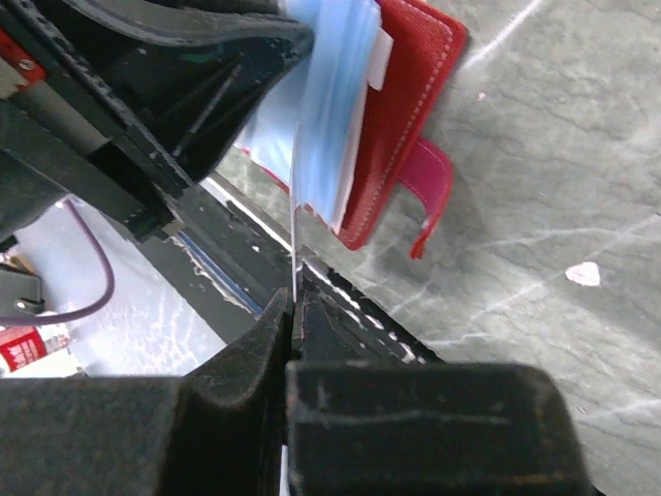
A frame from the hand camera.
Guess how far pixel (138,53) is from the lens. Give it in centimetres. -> Along the camera's viewing axis, pixel (138,53) is 12.3 cm out.
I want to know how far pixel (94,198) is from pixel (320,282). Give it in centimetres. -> Pixel (94,198) and pixel (320,282) are 13.3 cm apart.
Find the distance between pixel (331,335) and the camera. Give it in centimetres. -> Seen from the camera, pixel (331,335) lies at a depth of 10.1 cm.
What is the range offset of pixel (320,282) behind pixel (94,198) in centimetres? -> Subtracting the depth of pixel (94,198) from that of pixel (320,282) gives 11.1 cm.
